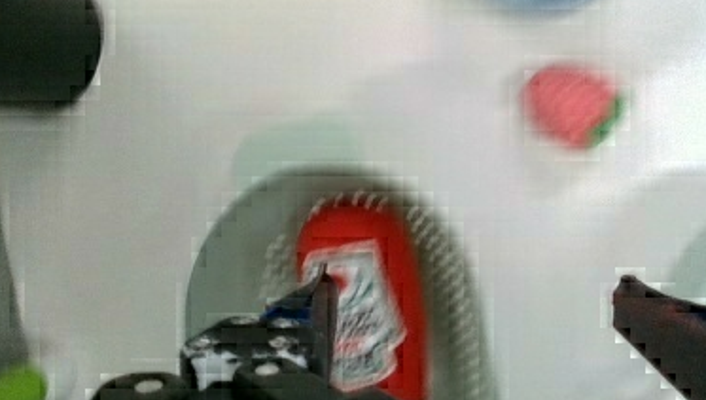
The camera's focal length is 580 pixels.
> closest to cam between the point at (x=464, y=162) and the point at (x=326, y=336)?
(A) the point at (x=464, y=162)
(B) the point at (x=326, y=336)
(B)
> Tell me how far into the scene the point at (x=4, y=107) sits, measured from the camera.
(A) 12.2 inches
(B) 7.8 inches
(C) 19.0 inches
(A)
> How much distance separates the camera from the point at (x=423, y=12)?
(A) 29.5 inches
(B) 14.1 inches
(B)
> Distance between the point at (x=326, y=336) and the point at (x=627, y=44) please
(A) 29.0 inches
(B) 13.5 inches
(B)
